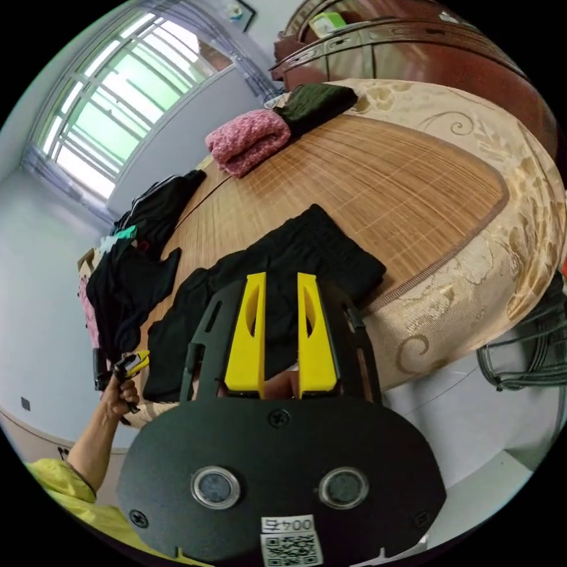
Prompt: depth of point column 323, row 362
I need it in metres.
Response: ~0.067 m

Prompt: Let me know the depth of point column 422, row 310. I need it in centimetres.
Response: ~16.3 cm

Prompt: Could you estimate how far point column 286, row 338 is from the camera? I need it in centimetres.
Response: ~20.4 cm

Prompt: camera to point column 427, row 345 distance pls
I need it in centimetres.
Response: ~15.7 cm

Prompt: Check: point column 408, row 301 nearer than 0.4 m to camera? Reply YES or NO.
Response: YES

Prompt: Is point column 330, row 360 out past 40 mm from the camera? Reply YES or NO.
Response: YES

